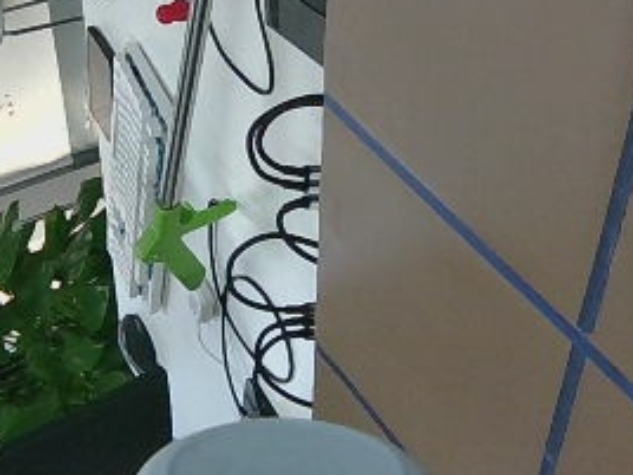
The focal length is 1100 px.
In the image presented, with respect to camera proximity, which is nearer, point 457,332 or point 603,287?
point 603,287

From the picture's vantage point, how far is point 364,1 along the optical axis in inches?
24.54

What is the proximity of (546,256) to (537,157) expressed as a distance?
0.181 feet

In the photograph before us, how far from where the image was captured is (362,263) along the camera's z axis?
752 millimetres

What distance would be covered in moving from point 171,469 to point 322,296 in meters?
0.61

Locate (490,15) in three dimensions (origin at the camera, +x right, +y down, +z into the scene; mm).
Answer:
(84, -108, 533)

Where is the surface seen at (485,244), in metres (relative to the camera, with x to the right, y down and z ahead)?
(0.092, 0.003, 0.613)

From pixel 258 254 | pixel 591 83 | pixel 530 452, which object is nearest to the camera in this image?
pixel 591 83

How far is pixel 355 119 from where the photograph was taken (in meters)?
0.69

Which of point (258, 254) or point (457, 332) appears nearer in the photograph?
point (457, 332)

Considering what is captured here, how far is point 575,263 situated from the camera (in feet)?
1.80

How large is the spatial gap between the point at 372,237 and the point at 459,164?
135mm

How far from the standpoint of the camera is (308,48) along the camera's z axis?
810mm

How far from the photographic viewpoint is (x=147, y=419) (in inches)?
43.10

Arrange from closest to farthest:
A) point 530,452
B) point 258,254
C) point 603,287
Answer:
point 603,287 → point 530,452 → point 258,254

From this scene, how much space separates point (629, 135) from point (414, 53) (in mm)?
154

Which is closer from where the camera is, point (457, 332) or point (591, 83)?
point (591, 83)

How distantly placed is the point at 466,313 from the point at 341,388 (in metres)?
0.23

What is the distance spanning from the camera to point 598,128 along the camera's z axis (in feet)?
1.63

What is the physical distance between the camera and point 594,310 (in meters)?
0.55

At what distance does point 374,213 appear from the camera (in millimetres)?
712

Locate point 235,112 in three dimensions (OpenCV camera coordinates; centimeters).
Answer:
(-7.7, -11.9, 104.0)

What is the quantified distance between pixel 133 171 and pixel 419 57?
0.75 meters
